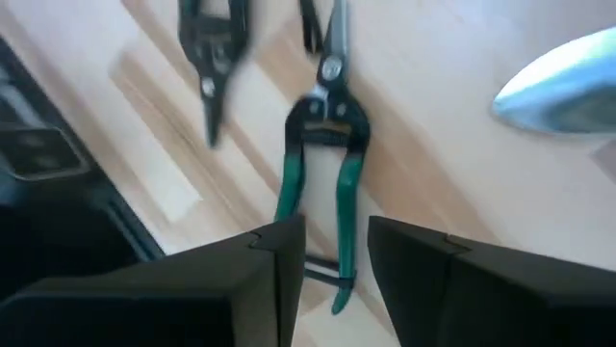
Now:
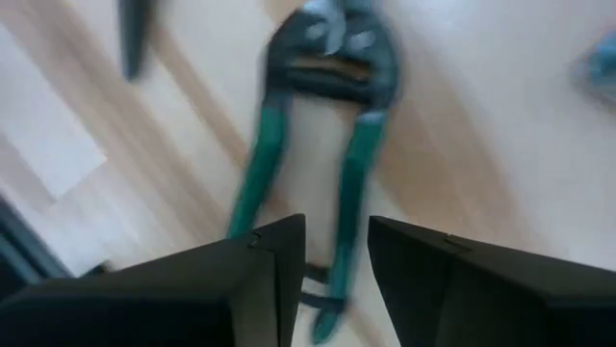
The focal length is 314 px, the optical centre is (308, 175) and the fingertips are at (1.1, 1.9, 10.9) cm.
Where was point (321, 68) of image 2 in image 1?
[322, 129]
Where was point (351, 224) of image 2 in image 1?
[349, 225]
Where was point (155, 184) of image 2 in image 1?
[229, 212]
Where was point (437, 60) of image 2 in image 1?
[398, 114]
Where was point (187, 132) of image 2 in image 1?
[247, 179]
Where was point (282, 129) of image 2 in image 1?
[302, 169]
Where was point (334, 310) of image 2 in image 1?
[348, 286]
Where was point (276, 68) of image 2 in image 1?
[292, 132]
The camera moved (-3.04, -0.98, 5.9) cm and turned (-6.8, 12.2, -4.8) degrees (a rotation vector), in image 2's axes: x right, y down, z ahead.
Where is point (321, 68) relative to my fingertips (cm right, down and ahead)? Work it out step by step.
In image 1: (322, 129)
Lens distortion: small
With the camera's turn undone = (322, 129) rotated by (6.8, -12.2, 4.8) degrees = (260, 88)
Parallax in x = 260 - 321 = -61 px
Pixels from centre = 260 - 308 = -48 px
Depth = (focal length * move right - pixels from centre * move ahead) / parallax = (314 * (-3.04) - (-48) * 5.9) / (-61) = (-954.56 - (-283.2)) / (-61) = -671.36 / (-61) = 11.0 cm
Right of the camera = (x - centre x) * depth / focal length = (321 - 308) * 11.0 / 314 = 0.5 cm
Down from the camera = (y - centre y) * depth / focal length = (68 - 175) * 11.0 / 314 = -3.7 cm
From the fingertips = (right, down, depth) - fingertips = (0.5, -3.7, 11.0) - (1.1, 1.9, 10.9) = (-0.6, -5.6, 0.1) cm
Would the fingertips close on that exact spot? no
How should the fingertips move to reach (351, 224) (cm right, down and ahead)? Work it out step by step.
In image 1: (349, 225)
Lens distortion: small
With the camera's turn undone = (349, 225) rotated by (6.8, -12.2, 4.8) degrees = (279, 188)
Parallax in x = 279 - 351 = -72 px
Pixels from centre = 279 - 308 = -29 px
Depth = (focal length * move right - pixels from centre * move ahead) / parallax = (314 * (-3.04) - (-29) * 5.9) / (-72) = (-954.56 - (-171.1)) / (-72) = -783.46 / (-72) = 10.9 cm
Right of the camera = (x - centre x) * depth / focal length = (351 - 308) * 10.9 / 314 = 1.5 cm
Down from the camera = (y - centre y) * depth / focal length = (224 - 175) * 10.9 / 314 = 1.7 cm
From the fingertips = (right, down, depth) - fingertips = (1.5, 1.7, 10.9) - (1.1, 1.9, 10.9) = (0.4, -0.2, 0.0) cm
Would the fingertips close on that exact spot? yes
